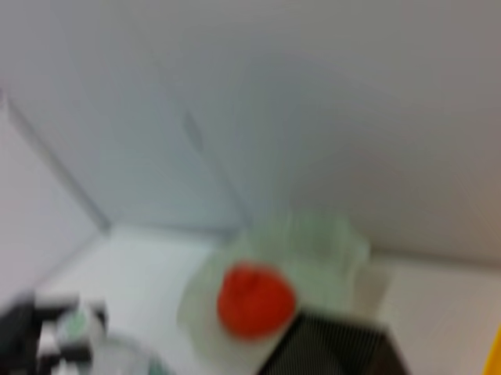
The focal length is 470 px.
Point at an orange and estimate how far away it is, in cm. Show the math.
Location: (254, 300)
Edge pixels: (216, 297), (293, 309)
Size in the image = sqrt((293 - 216)^2 + (309 - 297)^2) = 78 px
Real size ≈ 8.1 cm
Depth = focal length * real size / size in the image = 470 * 8.1 / 78 = 48.8 cm
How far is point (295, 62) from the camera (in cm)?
43.3
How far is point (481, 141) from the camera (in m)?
0.37
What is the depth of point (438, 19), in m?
0.33
